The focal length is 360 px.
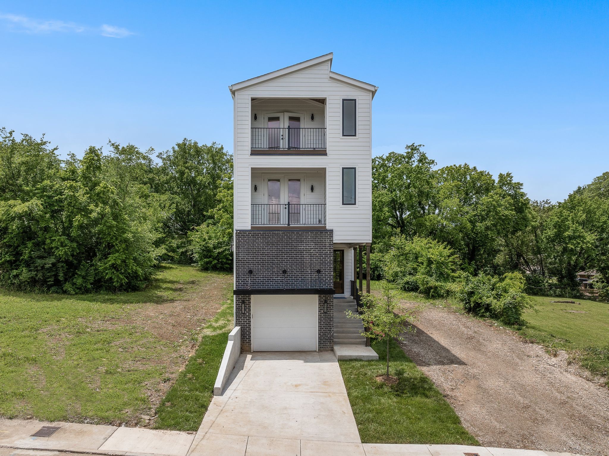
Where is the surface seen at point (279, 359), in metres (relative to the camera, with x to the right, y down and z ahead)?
(-0.89, 4.58, 12.70)

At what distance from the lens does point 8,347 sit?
38.7 ft

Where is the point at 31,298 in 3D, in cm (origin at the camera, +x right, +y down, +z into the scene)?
(-1343, 347, 1792)

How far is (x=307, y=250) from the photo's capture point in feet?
44.6

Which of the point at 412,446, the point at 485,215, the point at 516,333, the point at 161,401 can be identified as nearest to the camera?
the point at 412,446

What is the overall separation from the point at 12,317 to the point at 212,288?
1219cm

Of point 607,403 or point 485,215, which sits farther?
point 485,215

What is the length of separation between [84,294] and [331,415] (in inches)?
662

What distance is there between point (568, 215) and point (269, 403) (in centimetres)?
3445

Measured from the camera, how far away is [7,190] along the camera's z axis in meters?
20.7

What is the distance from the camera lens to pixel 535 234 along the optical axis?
3559 cm

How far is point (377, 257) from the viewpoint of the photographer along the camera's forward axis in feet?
97.0

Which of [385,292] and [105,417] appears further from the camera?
[385,292]

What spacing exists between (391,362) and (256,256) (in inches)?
235

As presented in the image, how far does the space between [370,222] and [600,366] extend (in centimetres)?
895

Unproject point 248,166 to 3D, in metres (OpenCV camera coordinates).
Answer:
(-2.21, -2.43, 14.38)

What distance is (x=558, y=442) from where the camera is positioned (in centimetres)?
815

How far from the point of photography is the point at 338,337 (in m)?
14.1

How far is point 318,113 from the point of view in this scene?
16125 millimetres

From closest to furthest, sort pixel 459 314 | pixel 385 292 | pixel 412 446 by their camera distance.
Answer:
pixel 412 446
pixel 385 292
pixel 459 314

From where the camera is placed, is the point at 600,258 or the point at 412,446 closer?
the point at 412,446

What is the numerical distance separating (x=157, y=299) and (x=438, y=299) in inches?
657

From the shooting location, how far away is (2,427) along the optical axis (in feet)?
25.6
